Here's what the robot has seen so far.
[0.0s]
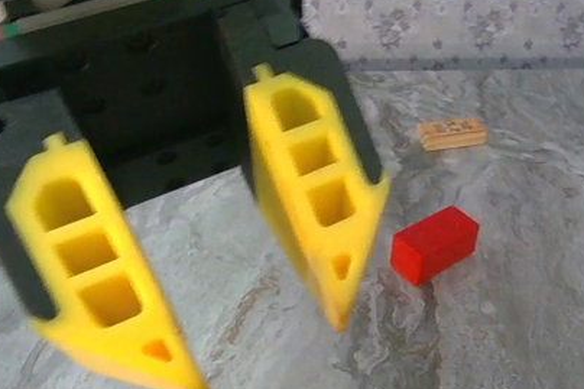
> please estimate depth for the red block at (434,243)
~393 millimetres
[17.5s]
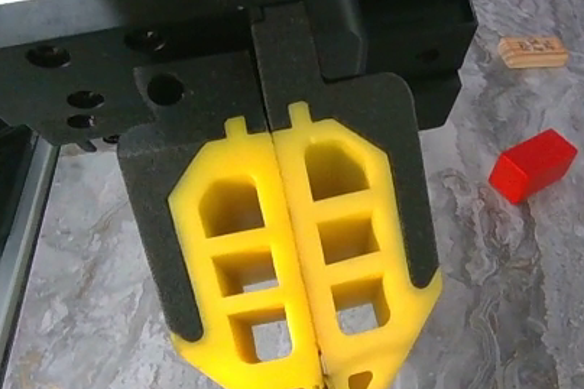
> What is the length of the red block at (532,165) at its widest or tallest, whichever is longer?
~67 millimetres
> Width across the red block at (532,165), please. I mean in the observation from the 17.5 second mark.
~38 millimetres
